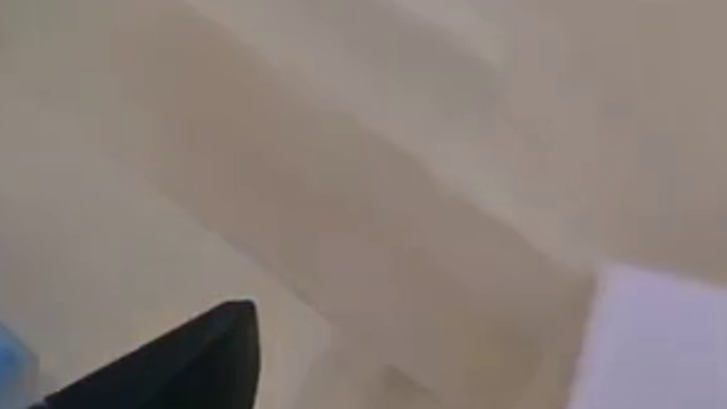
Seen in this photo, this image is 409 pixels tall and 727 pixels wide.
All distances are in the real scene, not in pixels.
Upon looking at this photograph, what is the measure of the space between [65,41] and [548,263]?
15.9cm

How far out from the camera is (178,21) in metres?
0.245

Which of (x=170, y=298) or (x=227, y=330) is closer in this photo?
(x=227, y=330)

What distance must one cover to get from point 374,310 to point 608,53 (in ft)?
0.306

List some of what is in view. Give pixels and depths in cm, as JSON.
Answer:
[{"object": "pink block", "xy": [661, 375], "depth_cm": 17.4}]

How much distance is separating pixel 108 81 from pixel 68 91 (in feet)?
0.043

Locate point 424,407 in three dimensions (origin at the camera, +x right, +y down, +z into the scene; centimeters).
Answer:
(1.6, 5.3, 21.2)

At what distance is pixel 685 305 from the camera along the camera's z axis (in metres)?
0.175

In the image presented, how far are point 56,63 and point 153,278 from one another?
0.242 feet

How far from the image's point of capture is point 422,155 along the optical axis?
0.726 ft

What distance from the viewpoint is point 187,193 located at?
0.777 feet

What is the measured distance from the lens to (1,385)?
0.241m

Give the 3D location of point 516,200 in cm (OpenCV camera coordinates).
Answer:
(4.1, -0.1, 21.3)

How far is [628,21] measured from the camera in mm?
212

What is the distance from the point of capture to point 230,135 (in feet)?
0.774

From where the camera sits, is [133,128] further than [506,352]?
Yes

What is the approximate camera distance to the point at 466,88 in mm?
221

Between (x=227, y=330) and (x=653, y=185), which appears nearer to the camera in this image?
(x=227, y=330)
